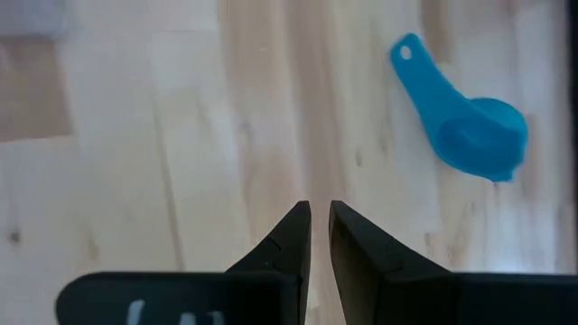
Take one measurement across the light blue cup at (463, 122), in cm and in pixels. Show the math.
Real size ≈ 11.9 cm
Edge pixels: (394, 71), (520, 165)
Apparent size = √((520 - 394)² + (165 - 71)²) = 157 px
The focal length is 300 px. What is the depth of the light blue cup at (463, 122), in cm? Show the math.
Distance = focal length · real size / apparent size = 300 · 11.9 / 157 = 22.7 cm
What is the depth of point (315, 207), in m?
0.218
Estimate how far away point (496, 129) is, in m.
0.216
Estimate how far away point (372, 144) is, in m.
0.236
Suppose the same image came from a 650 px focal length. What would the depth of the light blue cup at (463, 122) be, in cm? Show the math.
Distance = focal length · real size / apparent size = 650 · 11.9 / 157 = 49.3 cm
